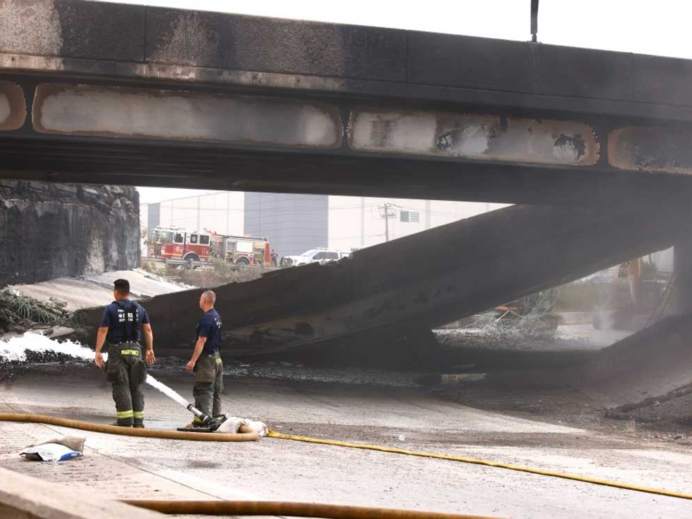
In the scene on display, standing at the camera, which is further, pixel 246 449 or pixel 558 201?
pixel 558 201

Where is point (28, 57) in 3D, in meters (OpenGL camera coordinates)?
(-4.37, 2.79, -11.98)

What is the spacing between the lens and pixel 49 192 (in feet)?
93.7

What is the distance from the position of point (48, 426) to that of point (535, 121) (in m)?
9.24

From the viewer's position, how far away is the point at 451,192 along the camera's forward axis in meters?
19.4

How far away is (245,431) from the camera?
9.33 meters

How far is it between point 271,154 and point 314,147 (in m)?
0.73

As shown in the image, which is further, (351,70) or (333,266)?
(333,266)

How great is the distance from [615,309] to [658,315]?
67.3ft

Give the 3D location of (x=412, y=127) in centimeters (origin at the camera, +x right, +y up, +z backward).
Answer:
(106, 211, -1386)

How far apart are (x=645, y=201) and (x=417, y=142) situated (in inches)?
283

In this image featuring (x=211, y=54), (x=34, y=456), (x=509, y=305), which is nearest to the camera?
(x=34, y=456)

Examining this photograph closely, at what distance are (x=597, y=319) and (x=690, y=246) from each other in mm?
19259

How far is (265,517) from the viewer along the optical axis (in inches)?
198

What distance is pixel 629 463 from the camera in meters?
9.12

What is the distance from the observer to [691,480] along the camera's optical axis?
319 inches

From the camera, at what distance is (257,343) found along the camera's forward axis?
20543 millimetres

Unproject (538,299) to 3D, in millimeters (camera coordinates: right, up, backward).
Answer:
(8613, -1769, -38702)

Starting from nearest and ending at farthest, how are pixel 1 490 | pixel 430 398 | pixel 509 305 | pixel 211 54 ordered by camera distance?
pixel 1 490 → pixel 211 54 → pixel 430 398 → pixel 509 305

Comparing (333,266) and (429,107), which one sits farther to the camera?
(333,266)

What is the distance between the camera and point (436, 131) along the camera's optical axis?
1398cm

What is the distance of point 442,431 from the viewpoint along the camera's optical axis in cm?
1175

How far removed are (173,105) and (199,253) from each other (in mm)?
45455
